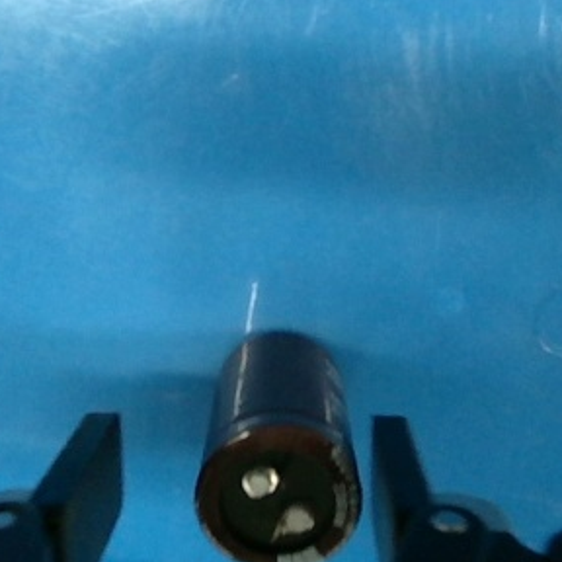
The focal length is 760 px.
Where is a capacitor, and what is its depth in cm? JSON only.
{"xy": [280, 445], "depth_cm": 13.5}
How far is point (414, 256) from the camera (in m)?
0.174
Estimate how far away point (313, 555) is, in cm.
13.8
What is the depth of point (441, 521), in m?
0.115
